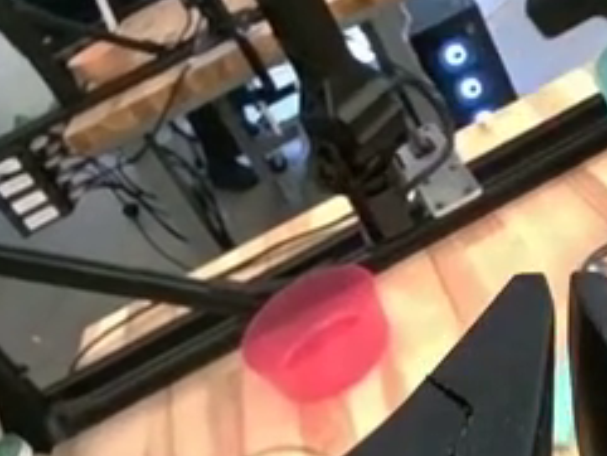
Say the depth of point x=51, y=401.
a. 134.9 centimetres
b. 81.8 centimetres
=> b.
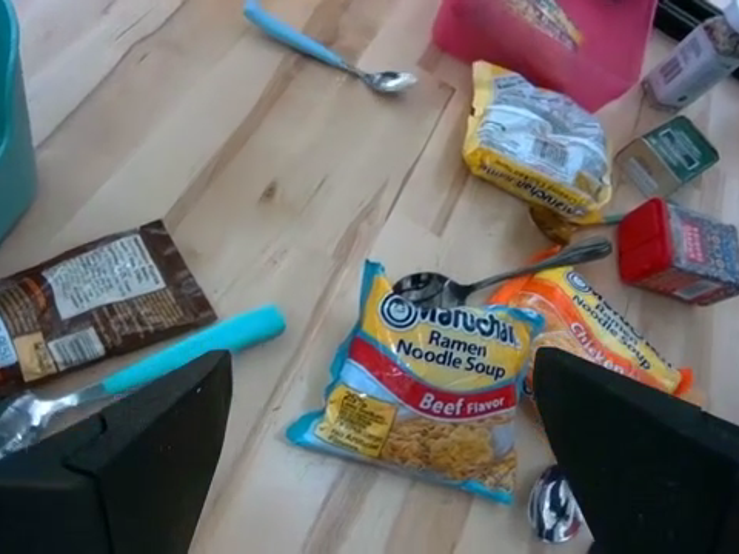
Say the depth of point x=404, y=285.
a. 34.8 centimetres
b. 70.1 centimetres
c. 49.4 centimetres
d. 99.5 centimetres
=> a.
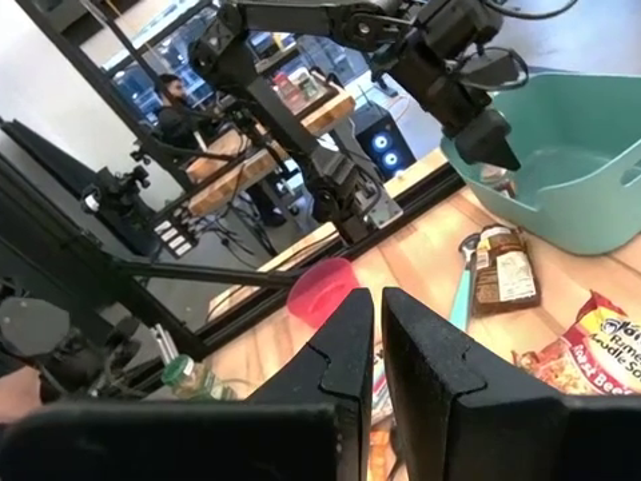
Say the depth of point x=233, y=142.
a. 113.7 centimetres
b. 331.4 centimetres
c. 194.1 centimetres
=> c.
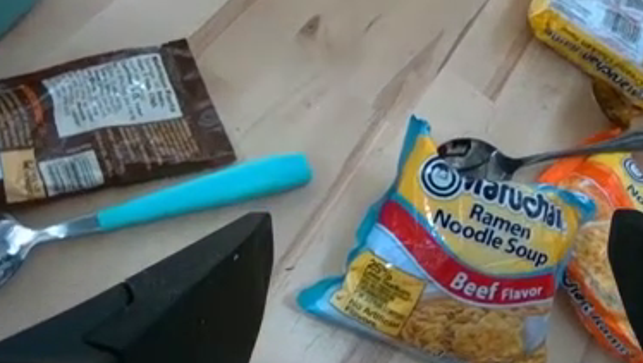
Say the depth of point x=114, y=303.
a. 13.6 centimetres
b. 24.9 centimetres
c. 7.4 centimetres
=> c.
